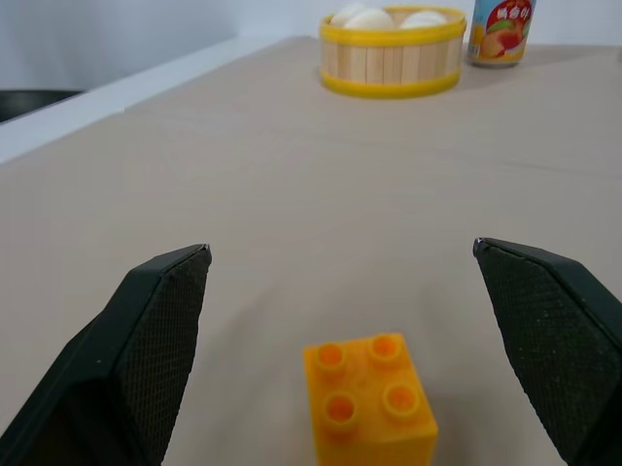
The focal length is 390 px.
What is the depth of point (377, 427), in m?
0.103
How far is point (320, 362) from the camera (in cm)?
11.7
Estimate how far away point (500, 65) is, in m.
0.469
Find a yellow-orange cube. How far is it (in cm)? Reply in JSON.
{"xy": [369, 398], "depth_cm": 11.1}
